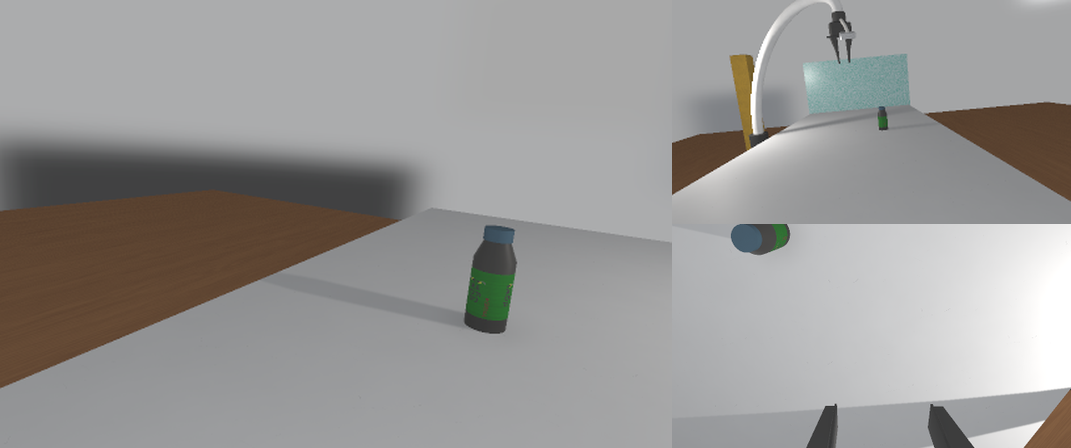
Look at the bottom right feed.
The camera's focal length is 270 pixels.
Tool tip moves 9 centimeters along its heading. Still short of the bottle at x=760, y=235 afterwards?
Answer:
yes
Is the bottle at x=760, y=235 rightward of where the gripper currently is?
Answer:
no
